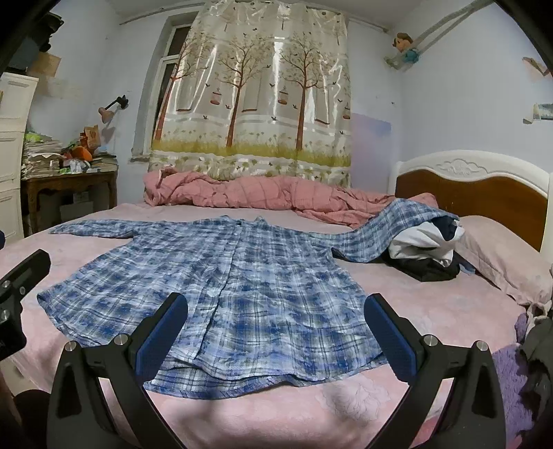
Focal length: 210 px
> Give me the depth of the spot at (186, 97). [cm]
128.0 cm.
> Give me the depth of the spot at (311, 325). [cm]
28.0 cm.
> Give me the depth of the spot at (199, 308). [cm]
28.6 cm.
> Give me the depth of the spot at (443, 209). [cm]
99.7 cm.
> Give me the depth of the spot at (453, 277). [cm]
45.3 cm.
